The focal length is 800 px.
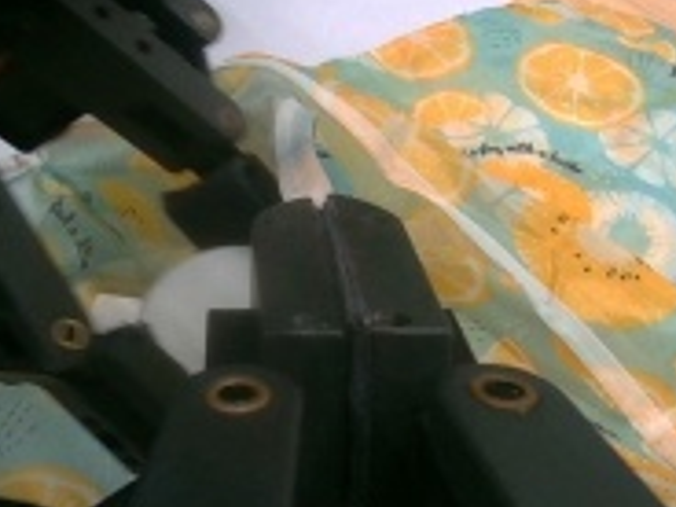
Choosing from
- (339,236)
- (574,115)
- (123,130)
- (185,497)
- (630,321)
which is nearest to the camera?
(185,497)

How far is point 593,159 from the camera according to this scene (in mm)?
317

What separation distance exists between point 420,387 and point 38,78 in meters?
0.113

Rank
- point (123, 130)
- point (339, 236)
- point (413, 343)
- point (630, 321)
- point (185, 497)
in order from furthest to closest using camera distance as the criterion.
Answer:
1. point (630, 321)
2. point (123, 130)
3. point (339, 236)
4. point (413, 343)
5. point (185, 497)

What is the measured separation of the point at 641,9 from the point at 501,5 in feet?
0.310

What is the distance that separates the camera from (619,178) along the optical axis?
311 millimetres

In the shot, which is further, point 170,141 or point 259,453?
point 170,141

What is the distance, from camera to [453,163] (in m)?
0.303

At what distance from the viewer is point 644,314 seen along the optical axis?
27.0 cm

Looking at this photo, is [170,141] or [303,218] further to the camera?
[170,141]

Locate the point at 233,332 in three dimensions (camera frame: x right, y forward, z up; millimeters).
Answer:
(-12, 90, -9)

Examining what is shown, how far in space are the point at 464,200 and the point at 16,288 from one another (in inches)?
7.80

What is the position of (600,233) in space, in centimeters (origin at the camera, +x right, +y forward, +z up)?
(9.1, 29.2, 0.7)

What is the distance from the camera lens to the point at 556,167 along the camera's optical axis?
31.3 centimetres

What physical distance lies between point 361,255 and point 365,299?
0.014 metres

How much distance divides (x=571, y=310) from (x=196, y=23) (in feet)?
0.525

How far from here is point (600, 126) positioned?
32.8 cm

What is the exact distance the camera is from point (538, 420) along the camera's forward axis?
7.1 centimetres

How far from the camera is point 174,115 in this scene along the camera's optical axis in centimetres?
15.8

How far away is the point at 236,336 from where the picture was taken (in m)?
0.089

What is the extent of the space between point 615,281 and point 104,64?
0.193 metres

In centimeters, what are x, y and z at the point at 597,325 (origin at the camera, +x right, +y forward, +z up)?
(8.1, 26.4, -2.2)
